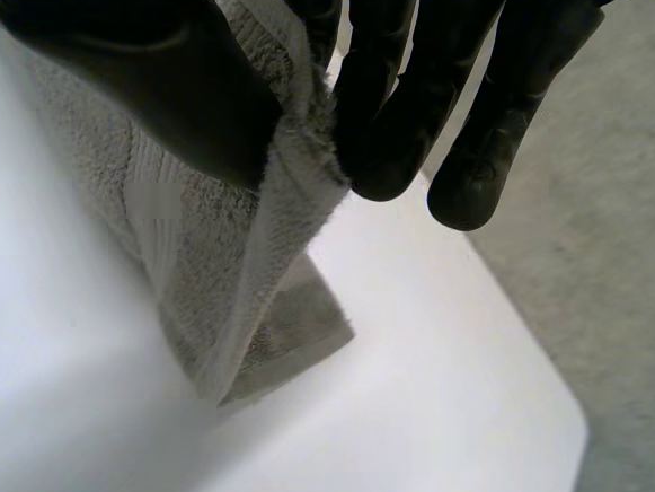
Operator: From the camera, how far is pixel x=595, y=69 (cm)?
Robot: roughly 59 cm
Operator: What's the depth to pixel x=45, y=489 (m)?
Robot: roughly 0.23 m
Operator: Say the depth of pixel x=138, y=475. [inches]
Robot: roughly 10 in
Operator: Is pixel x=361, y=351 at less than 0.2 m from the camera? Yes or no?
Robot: no
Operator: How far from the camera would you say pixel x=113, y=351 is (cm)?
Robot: roughly 28 cm
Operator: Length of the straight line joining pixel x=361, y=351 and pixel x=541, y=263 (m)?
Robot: roughly 0.39 m
